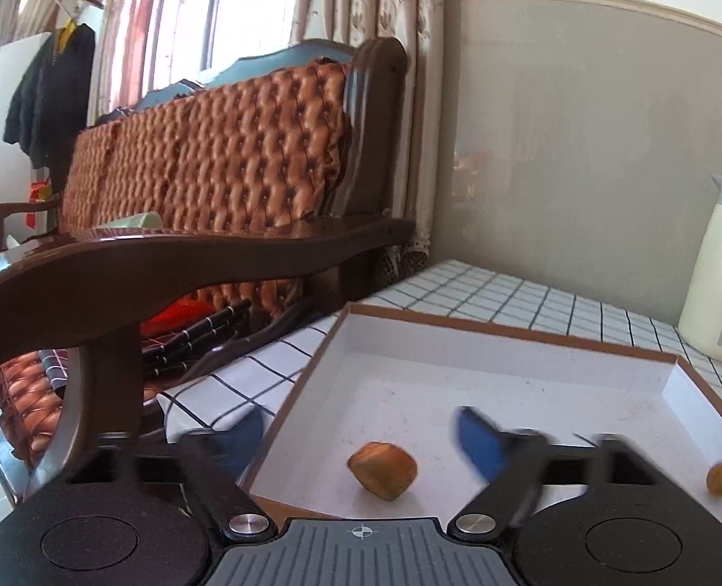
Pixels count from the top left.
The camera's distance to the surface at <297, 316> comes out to five hundred eighty-six millimetres.
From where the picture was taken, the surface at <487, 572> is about forty-five millimetres away.
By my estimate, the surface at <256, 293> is six hundred forty millimetres from the camera.
